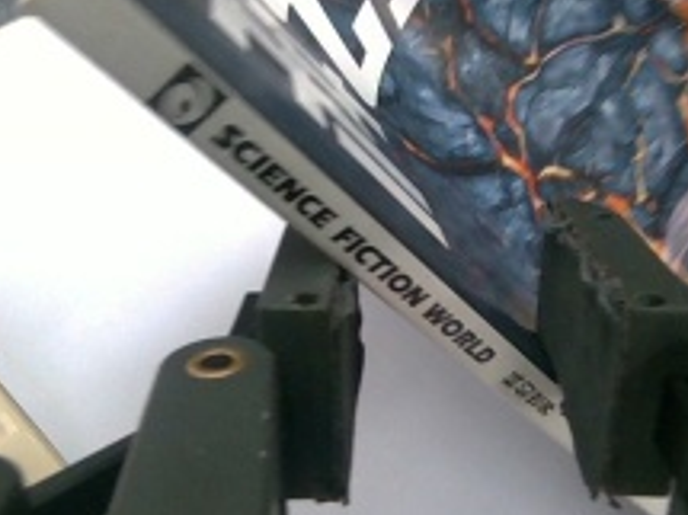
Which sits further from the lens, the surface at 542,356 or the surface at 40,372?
the surface at 40,372
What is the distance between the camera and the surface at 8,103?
about 36.8 cm
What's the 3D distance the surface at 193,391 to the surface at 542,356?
about 5.8 cm
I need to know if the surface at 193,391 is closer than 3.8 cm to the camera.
no
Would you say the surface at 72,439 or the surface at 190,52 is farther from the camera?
the surface at 72,439
